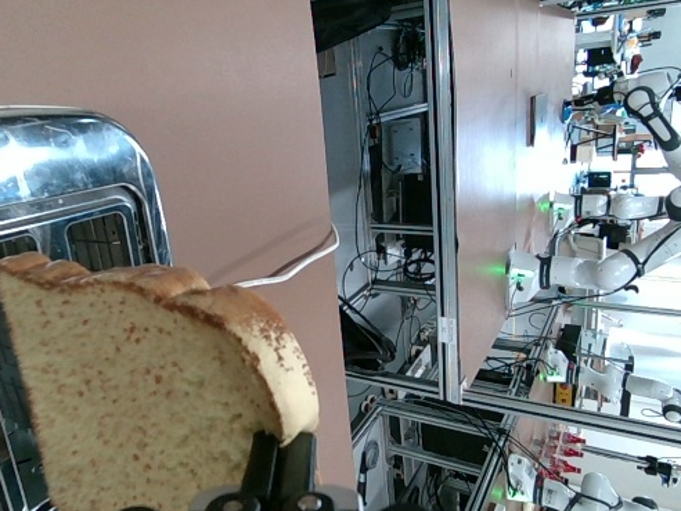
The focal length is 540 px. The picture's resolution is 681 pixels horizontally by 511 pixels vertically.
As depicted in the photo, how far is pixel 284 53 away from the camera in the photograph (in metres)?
0.70

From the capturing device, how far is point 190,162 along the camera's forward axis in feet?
1.86

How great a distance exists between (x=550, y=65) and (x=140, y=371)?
2501 millimetres

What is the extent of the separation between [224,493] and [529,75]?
2.12m

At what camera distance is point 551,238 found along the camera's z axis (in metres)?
2.72

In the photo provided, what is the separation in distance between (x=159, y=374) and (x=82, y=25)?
39.9 centimetres

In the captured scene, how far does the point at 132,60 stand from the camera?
1.626 feet

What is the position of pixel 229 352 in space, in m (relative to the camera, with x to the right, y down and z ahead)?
(-0.031, 0.027, 0.148)

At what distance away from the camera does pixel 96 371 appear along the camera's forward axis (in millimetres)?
183

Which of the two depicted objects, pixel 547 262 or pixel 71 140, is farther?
pixel 547 262

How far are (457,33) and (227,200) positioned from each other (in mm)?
899

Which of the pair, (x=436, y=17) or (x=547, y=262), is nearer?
(x=436, y=17)

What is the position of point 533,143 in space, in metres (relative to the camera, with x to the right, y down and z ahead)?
(0.764, -0.445, 2.159)

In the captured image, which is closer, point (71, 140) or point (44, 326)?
point (44, 326)

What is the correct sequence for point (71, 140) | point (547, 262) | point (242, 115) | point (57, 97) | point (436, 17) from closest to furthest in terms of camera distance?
point (71, 140) < point (57, 97) < point (242, 115) < point (436, 17) < point (547, 262)

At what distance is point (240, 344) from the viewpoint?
0.14 metres

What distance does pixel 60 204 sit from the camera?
0.830 feet

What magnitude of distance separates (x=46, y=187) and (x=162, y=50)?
33.0 cm

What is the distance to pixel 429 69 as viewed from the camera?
4.205 ft

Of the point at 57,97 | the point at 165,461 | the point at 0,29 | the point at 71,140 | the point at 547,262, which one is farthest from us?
the point at 547,262

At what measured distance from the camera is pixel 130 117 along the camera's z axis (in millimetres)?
498

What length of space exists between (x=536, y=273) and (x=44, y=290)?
74.84 inches

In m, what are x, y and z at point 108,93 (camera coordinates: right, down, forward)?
(-0.209, -0.146, 0.475)
